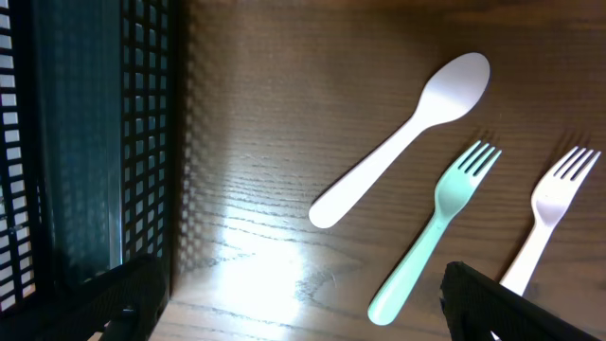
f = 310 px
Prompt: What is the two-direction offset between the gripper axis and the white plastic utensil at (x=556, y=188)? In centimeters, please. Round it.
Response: 18 cm right / 3 cm down

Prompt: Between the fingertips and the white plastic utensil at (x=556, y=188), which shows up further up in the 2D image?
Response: the white plastic utensil at (x=556, y=188)

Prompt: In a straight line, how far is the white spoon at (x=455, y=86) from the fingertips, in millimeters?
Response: 173 mm

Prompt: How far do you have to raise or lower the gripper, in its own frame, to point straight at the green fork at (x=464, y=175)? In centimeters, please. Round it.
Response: 2 cm down

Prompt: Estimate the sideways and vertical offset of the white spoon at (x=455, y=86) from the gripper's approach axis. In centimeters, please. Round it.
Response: 10 cm right / 4 cm up

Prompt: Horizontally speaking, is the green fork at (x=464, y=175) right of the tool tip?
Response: yes

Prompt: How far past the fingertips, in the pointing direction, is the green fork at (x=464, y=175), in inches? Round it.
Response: 5 in

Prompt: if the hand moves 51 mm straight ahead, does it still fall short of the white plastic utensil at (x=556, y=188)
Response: yes

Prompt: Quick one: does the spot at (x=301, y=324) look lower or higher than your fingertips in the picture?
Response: lower

